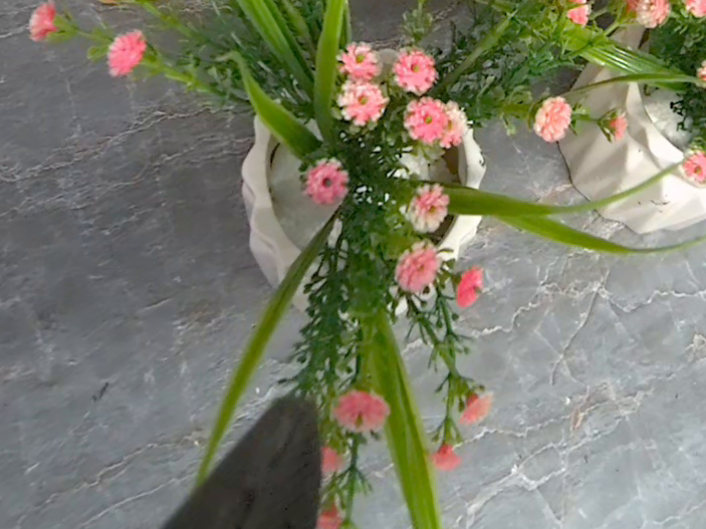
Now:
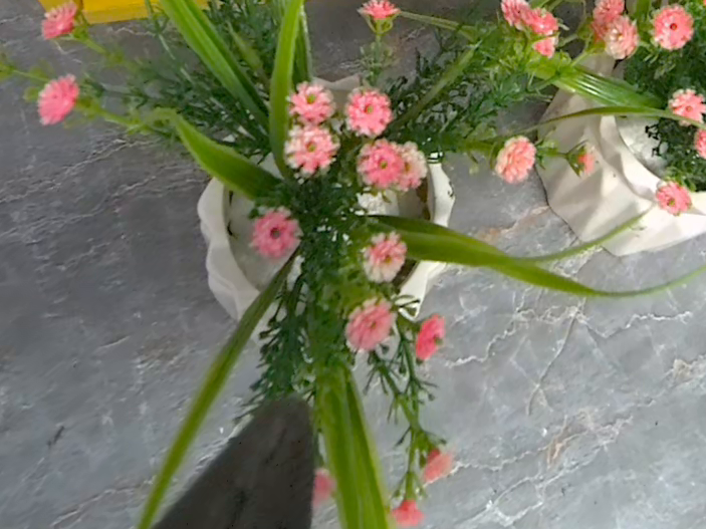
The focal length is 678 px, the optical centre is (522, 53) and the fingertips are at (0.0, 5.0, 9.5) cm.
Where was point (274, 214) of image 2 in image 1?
[326, 164]
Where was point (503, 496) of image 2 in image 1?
[528, 461]
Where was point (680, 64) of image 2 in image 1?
out of view
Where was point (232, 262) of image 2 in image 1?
[274, 222]
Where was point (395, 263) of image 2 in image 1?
[439, 214]
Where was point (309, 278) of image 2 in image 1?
[351, 234]
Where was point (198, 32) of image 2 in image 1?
out of view
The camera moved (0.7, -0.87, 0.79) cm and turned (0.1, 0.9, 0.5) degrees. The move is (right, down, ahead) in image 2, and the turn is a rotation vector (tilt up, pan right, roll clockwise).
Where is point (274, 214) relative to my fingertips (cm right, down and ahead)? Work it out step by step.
Same point in image 1: (326, 164)
Lens distortion: small
With the camera's turn undone = (326, 164) rotated by (-0.1, -0.9, -0.5) degrees = (315, 167)
Shift in y = 167 − 214 = -47 px
Pixels from centre = 167 − 53 = 114 px
Depth = (focal length × move down − pixels from centre × move ahead) ÷ shift = (678 × (-0.87) − 114 × 0.79) ÷ (-47) = (-589.86 − 90.06) ÷ (-47) = -679.92 ÷ (-47) = 14.5 cm
Right of the camera ≈ -5.3 cm
Down from the camera ≈ 3.2 cm
Offset = (right, down, depth) − fingertips = (-5.3, 3.2, 14.5) − (0.0, 5.0, 9.5) = (-5.3, -1.8, 5.0) cm
Would closing now pinch that exact spot? no
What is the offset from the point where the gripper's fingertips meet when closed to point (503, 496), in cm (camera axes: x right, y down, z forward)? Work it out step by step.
Same point in image 1: (528, 461)
Lens distortion: small
With the camera's turn undone = (528, 461) rotated by (-0.1, -0.9, -0.5) degrees = (521, 463)
Shift in y = 463 − 496 = -33 px
Pixels from centre = 463 − 53 = 410 px
Depth = (focal length × move down − pixels from centre × move ahead) ÷ shift = (678 × (-0.87) − 410 × 0.79) ÷ (-33) = (-589.86 − 323.9) ÷ (-33) = -913.76 ÷ (-33) = 27.7 cm
Right of the camera ≈ -0.8 cm
Down from the camera ≈ 17.0 cm
Offset = (right, down, depth) − fingertips = (-0.8, 17.0, 27.7) − (0.0, 5.0, 9.5) = (-0.8, 12.0, 18.2) cm
Would closing now pinch that exact spot? no
